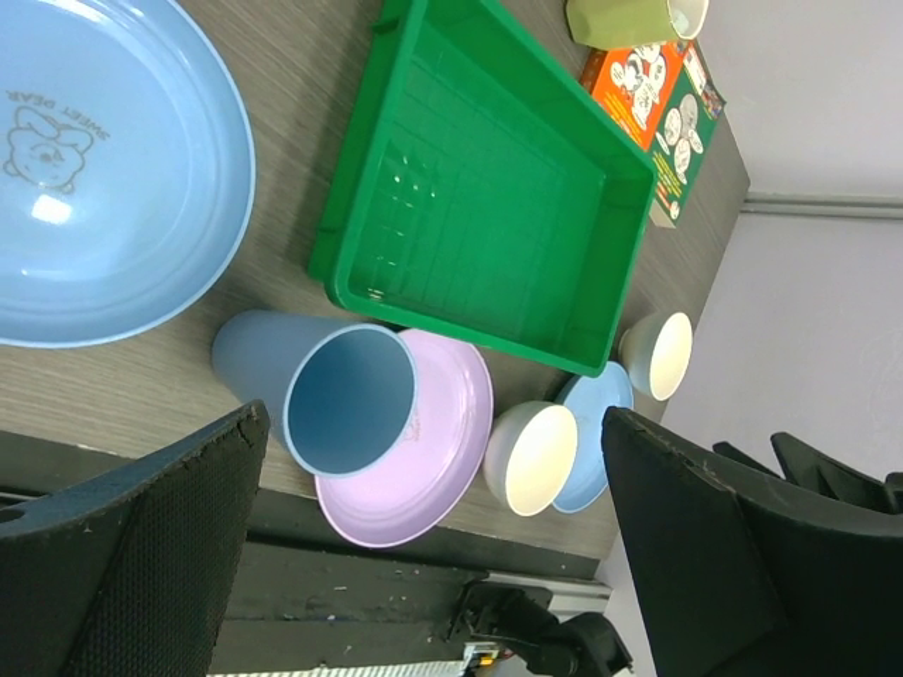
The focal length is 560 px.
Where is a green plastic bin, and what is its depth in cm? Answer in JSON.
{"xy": [484, 222], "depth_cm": 52.1}
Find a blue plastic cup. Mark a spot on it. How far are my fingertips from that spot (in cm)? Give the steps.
Where the fingertips would meet: pixel (440, 409), depth ≈ 14.9 cm
Blue plastic cup: pixel (333, 380), depth ≈ 36.5 cm
Forward = object depth - fingertip depth = 36.5 - 14.9 = 21.6 cm
Right of the fingertips ≈ -7.5 cm
Down from the fingertips ≈ 0.7 cm
Distance = sqrt(forward^2 + right^2 + down^2) = sqrt(21.6^2 + (-7.5)^2 + 0.7^2) = 22.9 cm
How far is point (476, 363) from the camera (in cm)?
52.4
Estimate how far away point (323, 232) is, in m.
0.390
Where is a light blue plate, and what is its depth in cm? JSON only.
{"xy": [127, 147], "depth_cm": 31.0}
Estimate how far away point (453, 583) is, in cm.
61.0
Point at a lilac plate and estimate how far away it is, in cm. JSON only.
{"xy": [392, 501], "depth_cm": 51.0}
